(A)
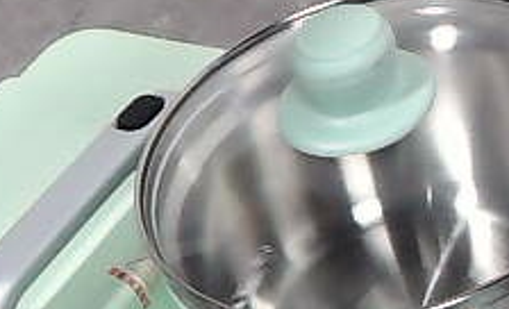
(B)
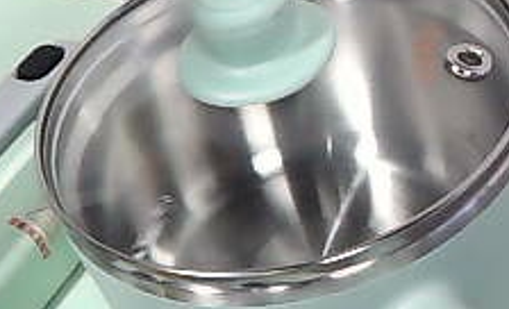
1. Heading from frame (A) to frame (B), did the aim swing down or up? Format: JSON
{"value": "down"}
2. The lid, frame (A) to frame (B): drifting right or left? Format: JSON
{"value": "left"}
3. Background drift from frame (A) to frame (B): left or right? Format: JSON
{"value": "left"}
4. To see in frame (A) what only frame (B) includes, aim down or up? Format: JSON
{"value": "down"}
